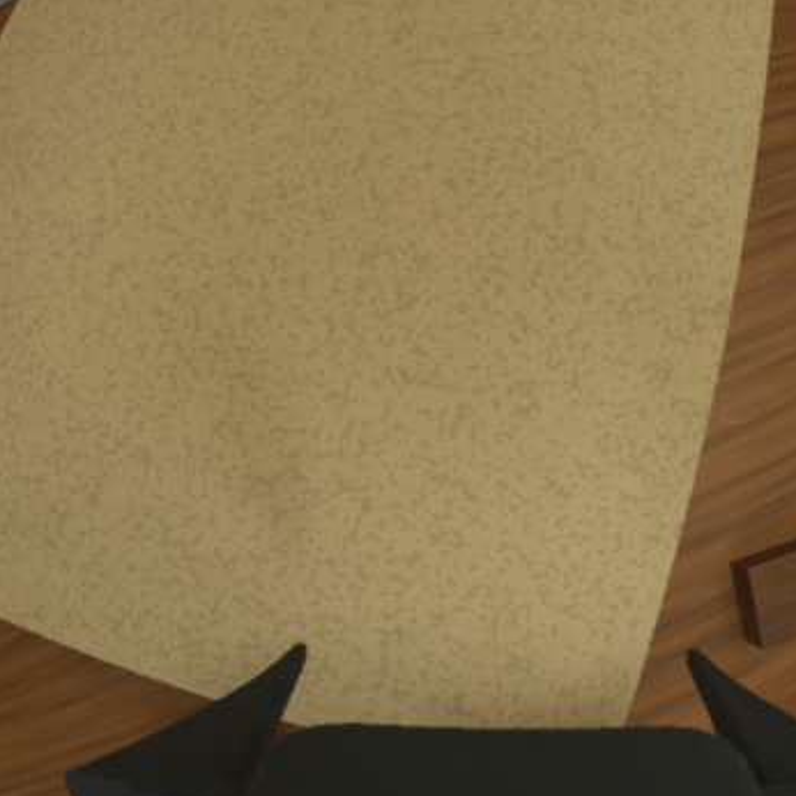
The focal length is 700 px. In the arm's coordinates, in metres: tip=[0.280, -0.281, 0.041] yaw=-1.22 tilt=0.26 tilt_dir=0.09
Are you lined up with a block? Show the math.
Block: at (792, 590)
Where the gripper would land: (490, 633)
Error right in the image ~ 0.114 m
Error up in the image ~ -0.002 m
Image right, in the arm's axes = (cos(yaw), sin(yaw)) = (cos(-1.22), sin(-1.22)) = (0.344, -0.939)
Image up, in the arm's axes = (-sin(yaw), cos(yaw)) = (0.939, 0.344)
Move = error right * image right + error up * image up = 0.114 * (0.344, -0.939) + (-0.002) * (0.939, 0.344) = (0.037, -0.108) m
New position = tip + move = (0.280, -0.281) + (0.037, -0.108) = (0.317, -0.389) m
Length of the move = sqrt(0.037**2 + (-0.108)**2) = 0.114 m
Lined up (within 0.02 m)? 0.114 >= 0.02, so no
